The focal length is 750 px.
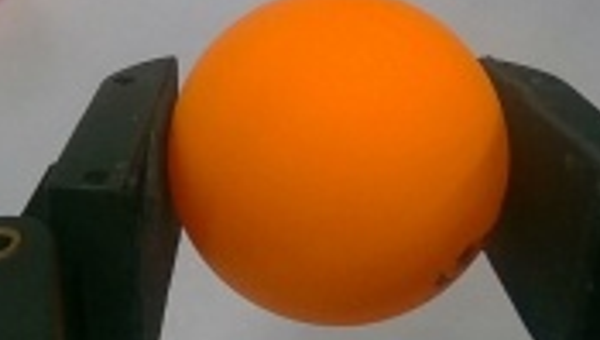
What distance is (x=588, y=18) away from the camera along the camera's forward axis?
0.281 meters

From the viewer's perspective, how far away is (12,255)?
0.226 ft

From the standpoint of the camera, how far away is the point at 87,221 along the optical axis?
7.3cm

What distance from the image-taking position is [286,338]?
21.1 centimetres

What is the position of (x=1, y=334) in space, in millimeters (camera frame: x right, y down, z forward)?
(-24, 13, 59)

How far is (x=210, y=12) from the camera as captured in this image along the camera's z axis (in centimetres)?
24.6

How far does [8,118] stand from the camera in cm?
21.7

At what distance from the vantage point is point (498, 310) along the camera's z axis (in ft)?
0.751

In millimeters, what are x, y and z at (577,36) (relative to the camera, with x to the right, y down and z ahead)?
(101, -50, 277)

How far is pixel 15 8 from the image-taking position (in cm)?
23.1

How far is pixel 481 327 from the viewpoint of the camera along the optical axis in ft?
0.740
